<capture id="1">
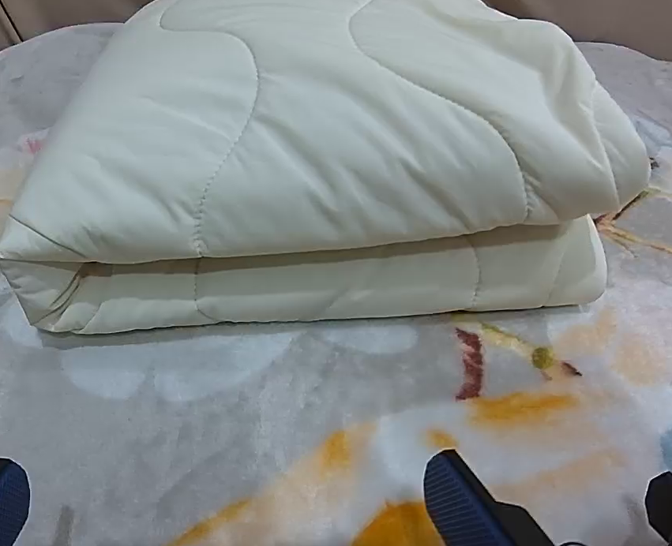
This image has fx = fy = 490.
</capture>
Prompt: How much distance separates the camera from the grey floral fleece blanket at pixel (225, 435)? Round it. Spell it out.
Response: fifteen centimetres

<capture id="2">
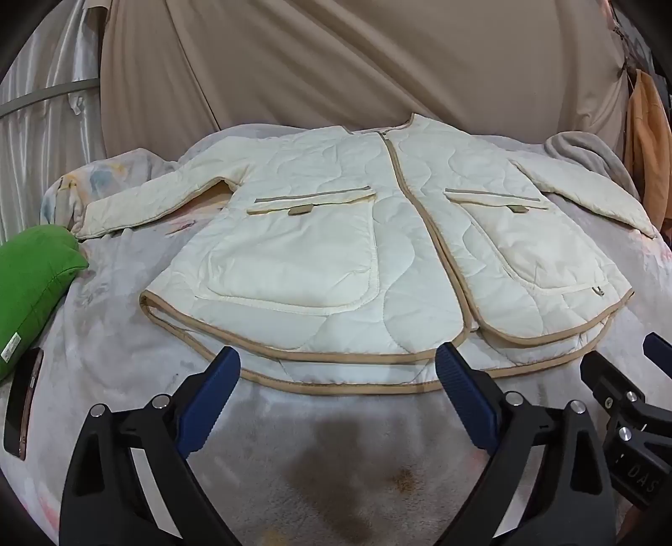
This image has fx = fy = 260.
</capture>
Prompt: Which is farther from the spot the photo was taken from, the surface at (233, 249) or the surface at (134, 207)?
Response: the surface at (134, 207)

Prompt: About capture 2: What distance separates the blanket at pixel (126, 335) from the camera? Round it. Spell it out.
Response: nineteen centimetres

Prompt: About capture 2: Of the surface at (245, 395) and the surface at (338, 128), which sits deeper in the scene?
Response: the surface at (338, 128)

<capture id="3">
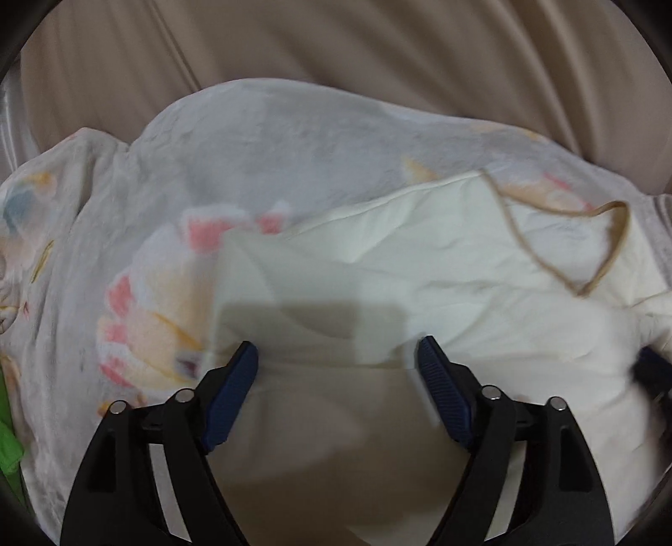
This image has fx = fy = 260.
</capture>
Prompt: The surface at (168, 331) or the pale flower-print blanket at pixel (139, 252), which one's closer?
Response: the surface at (168, 331)

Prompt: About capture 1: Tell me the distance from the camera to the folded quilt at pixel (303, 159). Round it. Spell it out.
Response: fourteen centimetres

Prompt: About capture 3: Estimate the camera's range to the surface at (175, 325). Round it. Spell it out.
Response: fifteen centimetres

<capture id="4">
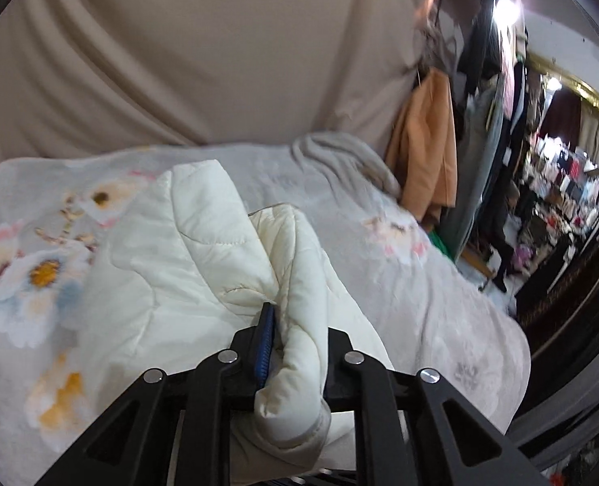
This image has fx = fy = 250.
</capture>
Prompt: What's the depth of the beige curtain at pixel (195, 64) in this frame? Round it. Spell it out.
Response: thirty-nine centimetres

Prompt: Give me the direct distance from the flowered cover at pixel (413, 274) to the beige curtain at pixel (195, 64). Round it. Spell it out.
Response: sixty-four centimetres

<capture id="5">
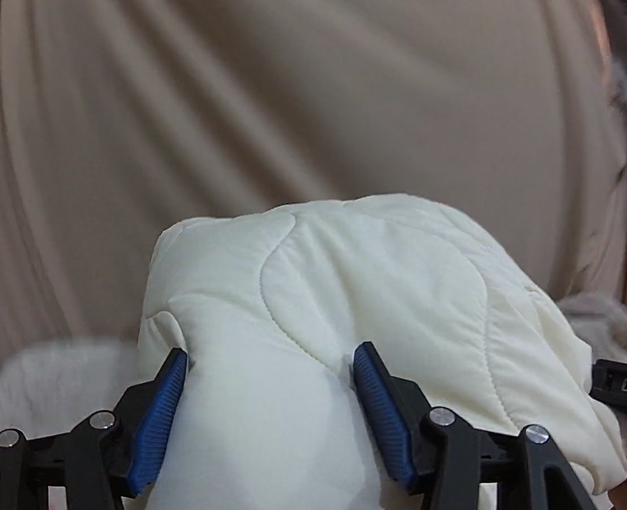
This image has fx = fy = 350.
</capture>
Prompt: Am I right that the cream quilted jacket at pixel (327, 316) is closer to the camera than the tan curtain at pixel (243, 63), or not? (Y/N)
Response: Y

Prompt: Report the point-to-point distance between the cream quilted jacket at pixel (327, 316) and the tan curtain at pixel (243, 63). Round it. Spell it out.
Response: thirty-five centimetres

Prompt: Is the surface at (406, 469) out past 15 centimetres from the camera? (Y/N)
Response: N

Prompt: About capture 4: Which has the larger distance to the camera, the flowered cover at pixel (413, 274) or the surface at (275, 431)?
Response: the flowered cover at pixel (413, 274)

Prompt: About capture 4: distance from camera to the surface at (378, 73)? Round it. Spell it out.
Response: fifty-nine centimetres

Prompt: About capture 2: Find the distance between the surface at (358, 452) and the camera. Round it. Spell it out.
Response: twelve centimetres

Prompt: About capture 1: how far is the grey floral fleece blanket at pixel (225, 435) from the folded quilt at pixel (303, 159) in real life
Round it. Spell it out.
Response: nine centimetres

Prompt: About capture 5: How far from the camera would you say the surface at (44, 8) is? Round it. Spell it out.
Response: twenty-six centimetres

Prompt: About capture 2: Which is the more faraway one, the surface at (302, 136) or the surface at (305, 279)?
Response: the surface at (302, 136)

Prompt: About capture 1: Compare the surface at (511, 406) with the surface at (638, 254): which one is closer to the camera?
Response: the surface at (511, 406)

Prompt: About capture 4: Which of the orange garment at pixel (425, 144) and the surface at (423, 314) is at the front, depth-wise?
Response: the surface at (423, 314)

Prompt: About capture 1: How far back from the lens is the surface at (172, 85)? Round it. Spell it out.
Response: fifteen centimetres

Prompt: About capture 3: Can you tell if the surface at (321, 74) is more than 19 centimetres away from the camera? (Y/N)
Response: Y

